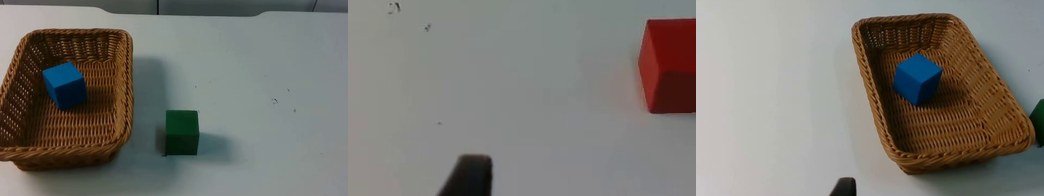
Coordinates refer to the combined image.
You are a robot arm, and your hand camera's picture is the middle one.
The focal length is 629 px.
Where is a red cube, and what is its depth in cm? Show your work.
Position in the image: (683, 63)
Edge pixels: (683, 19), (685, 112)
Apparent size = sqrt((685 - 683)**2 + (112 - 19)**2) = 93 px
Actual size ~ 6.8 cm
Depth = focal length * actual size / apparent size = 629 * 6.8 / 93 = 46.0 cm
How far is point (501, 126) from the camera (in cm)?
45.7
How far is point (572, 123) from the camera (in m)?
0.459
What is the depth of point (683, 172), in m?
0.432
